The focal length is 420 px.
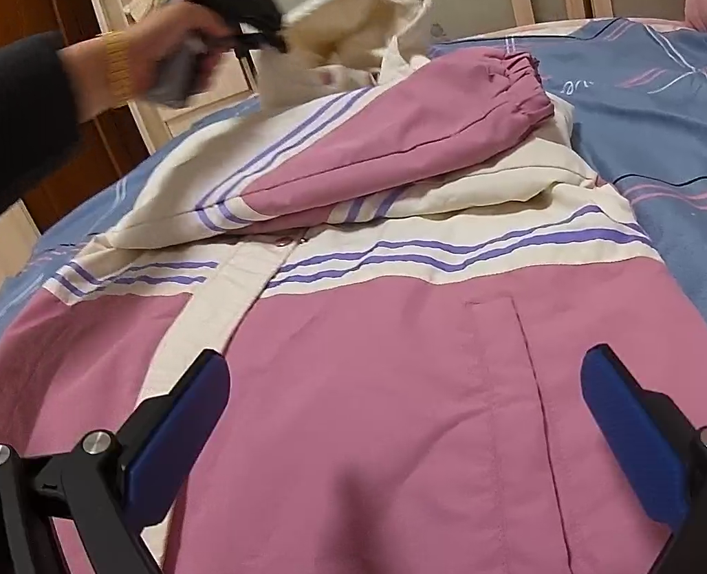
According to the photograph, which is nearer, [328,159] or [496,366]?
[496,366]

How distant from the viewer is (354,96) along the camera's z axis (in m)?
0.39

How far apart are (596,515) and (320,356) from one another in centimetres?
14.6

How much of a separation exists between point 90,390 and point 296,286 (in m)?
0.17

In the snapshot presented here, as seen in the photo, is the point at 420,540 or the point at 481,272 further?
the point at 481,272

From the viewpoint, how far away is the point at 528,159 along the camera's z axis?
0.26 m

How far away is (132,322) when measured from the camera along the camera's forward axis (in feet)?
0.95

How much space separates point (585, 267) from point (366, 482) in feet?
0.48

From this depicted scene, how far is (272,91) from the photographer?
0.47 meters

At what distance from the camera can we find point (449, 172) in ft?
0.92

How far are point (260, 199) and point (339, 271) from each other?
0.342 ft

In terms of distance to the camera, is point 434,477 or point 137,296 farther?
point 137,296

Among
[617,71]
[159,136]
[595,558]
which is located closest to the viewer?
[595,558]

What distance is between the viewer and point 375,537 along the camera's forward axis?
140 mm

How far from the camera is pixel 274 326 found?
0.806 feet

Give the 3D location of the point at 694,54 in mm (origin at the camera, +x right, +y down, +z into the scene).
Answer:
(543, -362, 437)

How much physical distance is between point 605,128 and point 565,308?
26.9cm

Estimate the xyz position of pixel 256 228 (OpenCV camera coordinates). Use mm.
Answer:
(-83, -48, 351)

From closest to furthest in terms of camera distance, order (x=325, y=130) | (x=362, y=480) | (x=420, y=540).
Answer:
(x=420, y=540) → (x=362, y=480) → (x=325, y=130)

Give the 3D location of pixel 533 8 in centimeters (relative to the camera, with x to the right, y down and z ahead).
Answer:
(45.8, -72.5, 85.9)

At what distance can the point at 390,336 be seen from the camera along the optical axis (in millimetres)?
205

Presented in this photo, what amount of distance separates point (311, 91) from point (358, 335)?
36.4 centimetres

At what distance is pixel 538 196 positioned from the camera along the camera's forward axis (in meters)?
0.25
